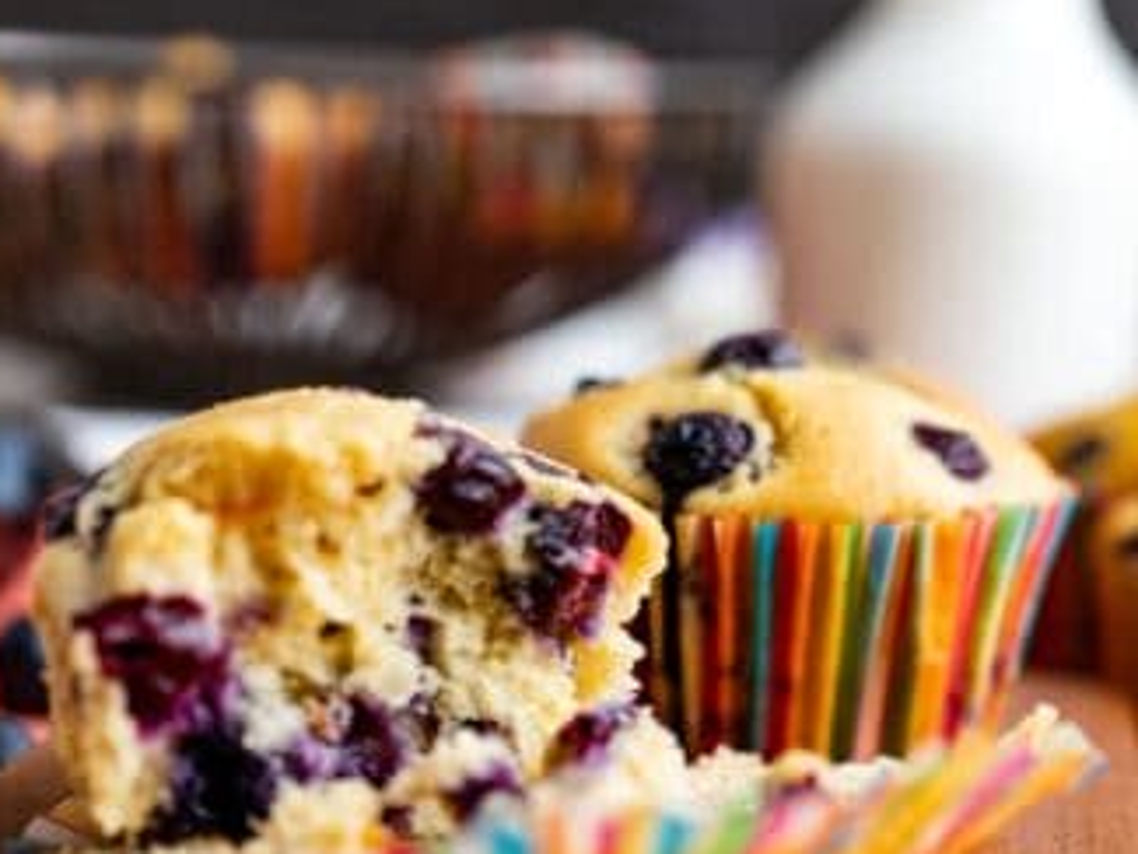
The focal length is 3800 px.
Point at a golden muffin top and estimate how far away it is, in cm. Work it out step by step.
Position in the image: (793, 442)
Opposite edges: (533, 421), (1066, 484)
Apparent size = sqrt((1066 - 533)^2 + (484 - 421)^2) = 537 px
Actual size: about 7.1 cm
Depth = focal length * actual size / apparent size = 3800 * 7.1 / 537 = 50.2 cm
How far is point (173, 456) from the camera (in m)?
0.41
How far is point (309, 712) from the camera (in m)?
0.42
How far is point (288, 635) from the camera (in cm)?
41.7
